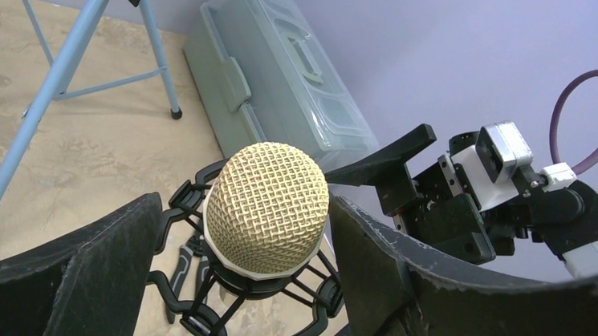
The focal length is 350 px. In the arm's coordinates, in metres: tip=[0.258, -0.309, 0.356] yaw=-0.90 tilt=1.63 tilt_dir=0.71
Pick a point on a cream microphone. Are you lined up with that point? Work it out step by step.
Cream microphone: pixel (266, 203)
Spot straight below the gripper: (245, 202)
Error right in the image ≈ -0.007 m (measured parallel to the ground, though from here the point appears right of the landing spot)
Error up in the image ≈ -0.017 m
Image right, in the arm's axes = (cos(yaw), sin(yaw)) = (cos(-0.90), sin(-0.90)) = (0.622, -0.783)
Image up, in the arm's axes = (-sin(yaw), cos(yaw)) = (0.783, 0.622)
Move = error right × image right + error up × image up = -0.007 × (0.622, -0.783) + (-0.017) × (0.783, 0.622) = (-0.018, -0.005) m
Goal = tip + move = (0.258, -0.309) + (-0.018, -0.005) = (0.240, -0.314) m
Length of the move = √((-0.018)² + (-0.005)²) = 0.019 m
Lined up (within 0.02 m)? 0.019 < 0.02, so yes
